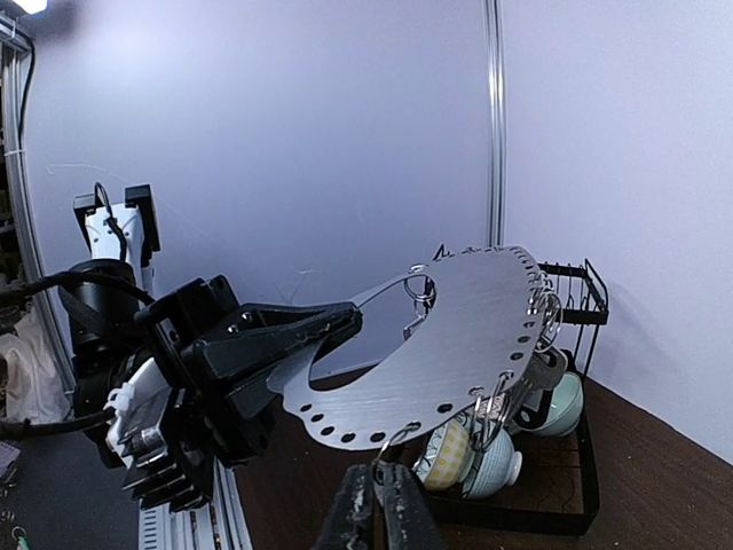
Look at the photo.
the surface at 338,332 further than 11 centimeters from cam
[A] Yes
[B] No
Answer: [A] Yes
What's the depth of the surface at 583,477 in this frame?
[A] 44.4 centimeters
[B] 18.1 centimeters
[C] 11.5 centimeters
[D] 28.3 centimeters
Answer: [A] 44.4 centimeters
How far does the camera sit from the surface at 249,84?
[A] 22.6 centimeters
[B] 63.0 centimeters
[C] 13.6 centimeters
[D] 37.8 centimeters
Answer: [B] 63.0 centimeters
I need to know: is the surface at 507,370 nearer the camera than the surface at 206,285 is?
[A] No
[B] Yes
Answer: [B] Yes
